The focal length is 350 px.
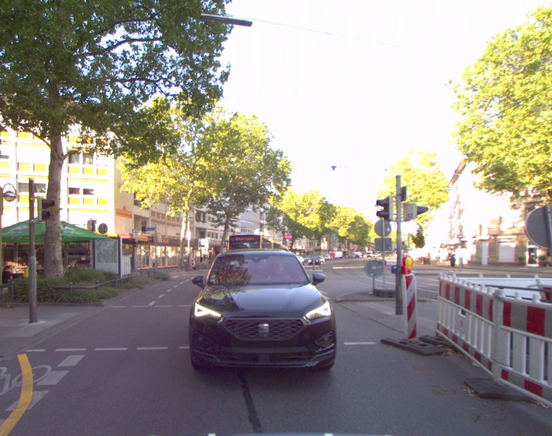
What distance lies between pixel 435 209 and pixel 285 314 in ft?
192

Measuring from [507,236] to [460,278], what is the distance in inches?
1034

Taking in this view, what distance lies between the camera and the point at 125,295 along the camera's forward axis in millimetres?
12029

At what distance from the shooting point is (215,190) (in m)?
29.5

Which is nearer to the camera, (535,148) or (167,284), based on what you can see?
(167,284)

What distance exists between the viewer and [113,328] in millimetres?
7179

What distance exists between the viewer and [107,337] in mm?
6368

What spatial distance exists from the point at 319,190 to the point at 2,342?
78765 mm

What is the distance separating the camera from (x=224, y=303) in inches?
171

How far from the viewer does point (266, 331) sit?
3.54 metres

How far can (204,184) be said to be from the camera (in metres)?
29.5

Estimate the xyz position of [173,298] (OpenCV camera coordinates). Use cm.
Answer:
(-390, 300, 1220)

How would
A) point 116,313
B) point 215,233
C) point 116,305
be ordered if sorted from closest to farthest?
point 116,313 → point 116,305 → point 215,233

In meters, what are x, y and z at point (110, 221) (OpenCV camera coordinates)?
(-15.78, 0.23, 30.43)

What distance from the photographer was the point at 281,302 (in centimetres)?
445

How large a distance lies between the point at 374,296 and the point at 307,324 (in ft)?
29.5

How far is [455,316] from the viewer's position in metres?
5.37

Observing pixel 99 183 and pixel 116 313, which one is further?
pixel 99 183

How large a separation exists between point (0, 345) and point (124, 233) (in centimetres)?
2497

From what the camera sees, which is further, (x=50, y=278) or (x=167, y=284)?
(x=167, y=284)

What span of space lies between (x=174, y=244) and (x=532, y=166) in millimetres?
35042

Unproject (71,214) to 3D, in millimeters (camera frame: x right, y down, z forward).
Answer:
(-18740, -463, 28789)

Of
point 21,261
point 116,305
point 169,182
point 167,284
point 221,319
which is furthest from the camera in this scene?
point 21,261
